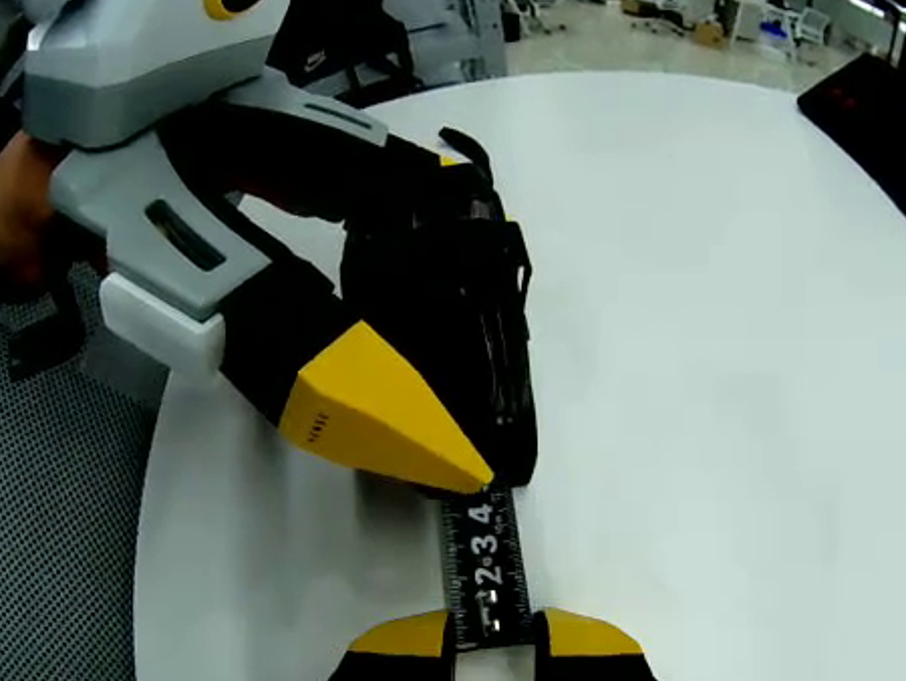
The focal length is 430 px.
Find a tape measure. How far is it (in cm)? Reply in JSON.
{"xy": [484, 577], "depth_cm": 11.0}
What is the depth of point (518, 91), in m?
0.321
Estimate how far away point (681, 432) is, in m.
0.148
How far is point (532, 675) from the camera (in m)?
0.114
